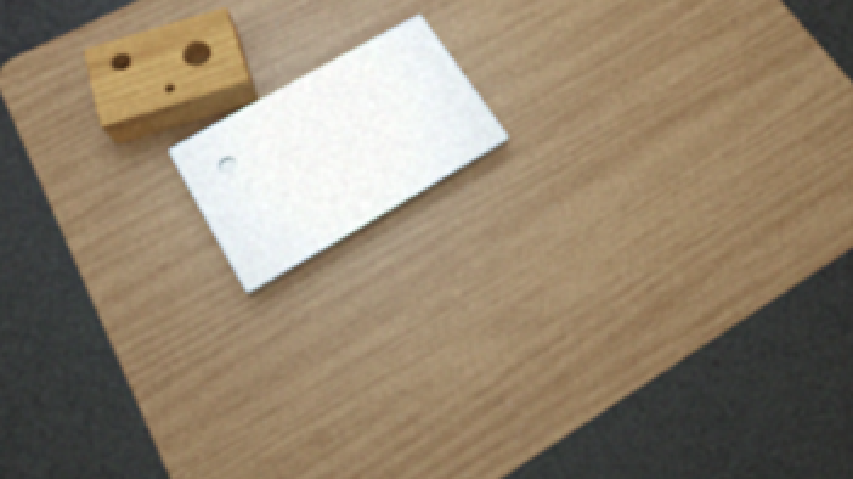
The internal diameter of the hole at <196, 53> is 1.2 centimeters.
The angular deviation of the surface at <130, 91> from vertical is 90 degrees.
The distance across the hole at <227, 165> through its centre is 0.8 centimeters.
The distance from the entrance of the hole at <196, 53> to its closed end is 1.2 centimeters.
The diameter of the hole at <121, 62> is 0.8 centimeters.
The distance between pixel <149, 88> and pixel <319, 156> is 7.4 centimeters.
